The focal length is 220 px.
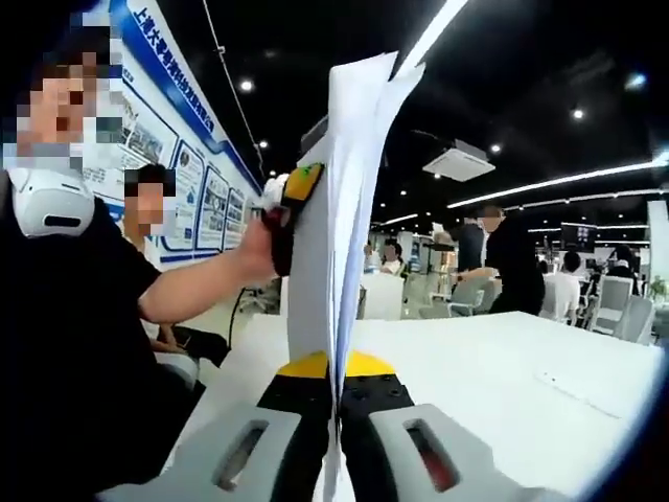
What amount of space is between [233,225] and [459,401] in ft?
13.439

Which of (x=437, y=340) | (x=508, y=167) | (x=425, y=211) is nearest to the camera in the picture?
(x=437, y=340)

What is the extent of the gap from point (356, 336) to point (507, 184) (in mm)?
4802

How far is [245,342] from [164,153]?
1.844m

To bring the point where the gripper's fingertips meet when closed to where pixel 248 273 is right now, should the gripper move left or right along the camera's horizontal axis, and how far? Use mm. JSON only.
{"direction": "left", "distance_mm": 138}

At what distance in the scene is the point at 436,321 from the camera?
675 millimetres

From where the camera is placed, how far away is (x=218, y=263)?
0.306 meters

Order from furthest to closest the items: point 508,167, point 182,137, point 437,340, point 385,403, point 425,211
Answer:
1. point 425,211
2. point 508,167
3. point 182,137
4. point 437,340
5. point 385,403

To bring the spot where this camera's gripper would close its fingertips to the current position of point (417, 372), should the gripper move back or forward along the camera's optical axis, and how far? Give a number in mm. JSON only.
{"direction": "forward", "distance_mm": 208}

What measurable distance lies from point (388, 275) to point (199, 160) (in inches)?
93.82

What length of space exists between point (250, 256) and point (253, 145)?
4.023m

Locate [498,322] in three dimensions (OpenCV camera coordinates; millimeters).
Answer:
(615, 258, 635)

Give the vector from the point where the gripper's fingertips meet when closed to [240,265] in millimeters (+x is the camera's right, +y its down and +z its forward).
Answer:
(-148, -40, 173)

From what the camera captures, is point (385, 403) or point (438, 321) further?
point (438, 321)

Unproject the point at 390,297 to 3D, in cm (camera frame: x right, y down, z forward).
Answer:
(53.4, 41.6, 204.7)

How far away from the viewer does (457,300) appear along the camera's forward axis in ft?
7.064

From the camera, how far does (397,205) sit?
5225 millimetres

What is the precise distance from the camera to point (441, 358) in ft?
1.285

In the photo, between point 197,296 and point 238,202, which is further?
point 238,202

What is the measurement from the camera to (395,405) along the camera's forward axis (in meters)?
0.068

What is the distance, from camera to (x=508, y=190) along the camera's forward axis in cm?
331.0

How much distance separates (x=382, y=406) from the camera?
68 mm

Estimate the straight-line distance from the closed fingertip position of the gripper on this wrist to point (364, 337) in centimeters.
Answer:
41.8

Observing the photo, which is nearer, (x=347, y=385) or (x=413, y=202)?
(x=347, y=385)

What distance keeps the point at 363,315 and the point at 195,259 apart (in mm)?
2041

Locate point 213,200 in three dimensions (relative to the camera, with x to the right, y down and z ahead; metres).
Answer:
(-1.651, -0.737, 2.628)

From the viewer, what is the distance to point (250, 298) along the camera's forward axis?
3.010 m
